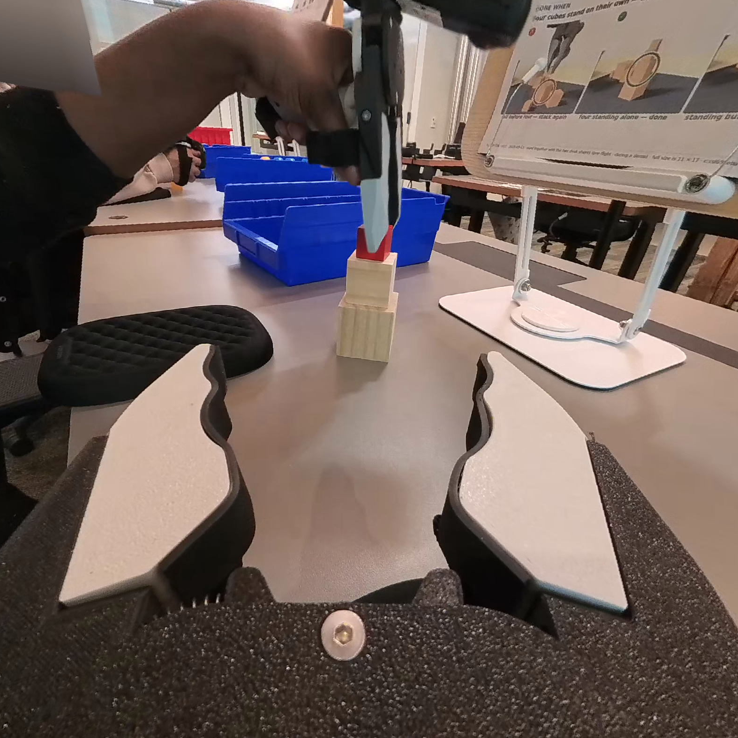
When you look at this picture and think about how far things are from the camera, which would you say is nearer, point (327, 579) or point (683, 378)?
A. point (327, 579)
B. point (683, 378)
A. point (327, 579)
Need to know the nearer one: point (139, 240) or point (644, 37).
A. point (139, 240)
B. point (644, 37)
B. point (644, 37)
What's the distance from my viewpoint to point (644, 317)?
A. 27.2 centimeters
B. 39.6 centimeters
B. 39.6 centimeters
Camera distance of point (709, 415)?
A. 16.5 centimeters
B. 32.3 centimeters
B. 32.3 centimeters
